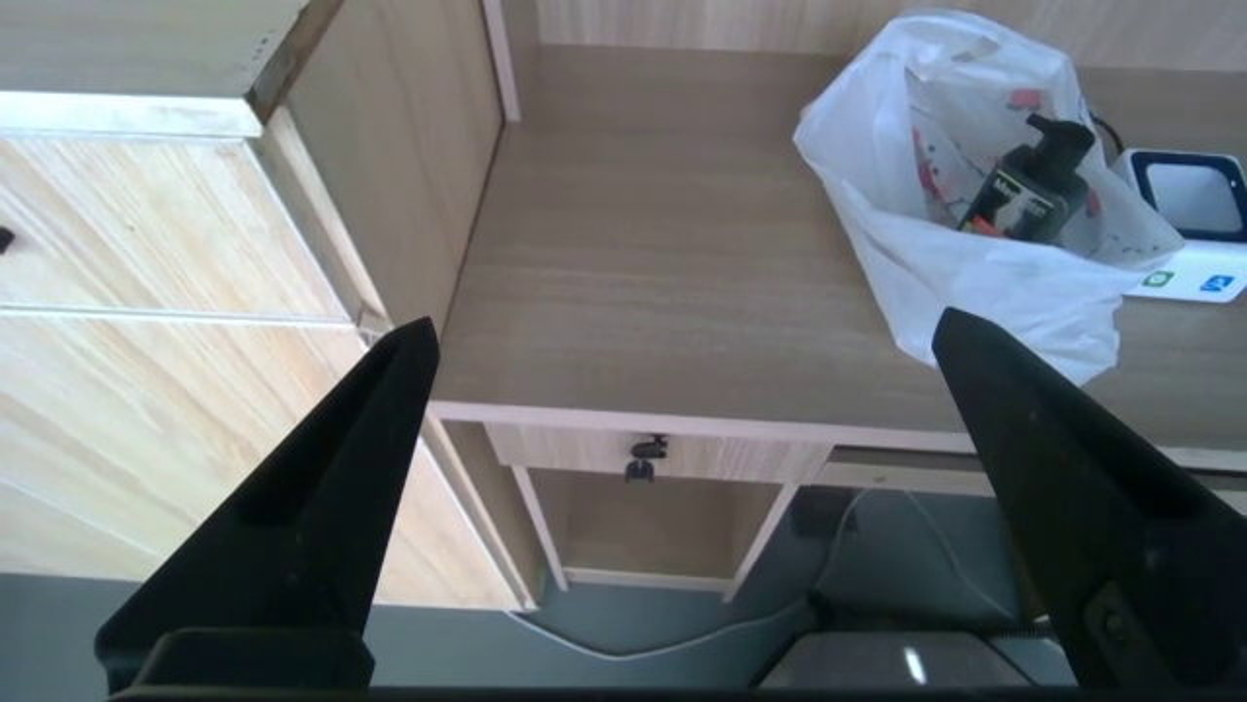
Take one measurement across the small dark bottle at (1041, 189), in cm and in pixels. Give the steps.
Physical span ≈ 6.1 cm
Edge pixels: (1000, 164), (1075, 210)
Span in the image = √((1075 − 1000)² + (210 − 164)²) = 88 px
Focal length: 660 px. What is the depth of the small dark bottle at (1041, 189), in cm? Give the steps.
Depth = focal length × physical span / span in the image = 660 × 6.1 / 88 = 45.7 cm
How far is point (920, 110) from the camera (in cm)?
59.0
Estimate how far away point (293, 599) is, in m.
0.08
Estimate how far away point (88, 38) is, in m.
0.28
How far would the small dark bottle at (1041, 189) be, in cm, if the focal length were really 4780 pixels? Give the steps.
Depth = focal length × physical span / span in the image = 4780 × 6.1 / 88 = 331.3 cm
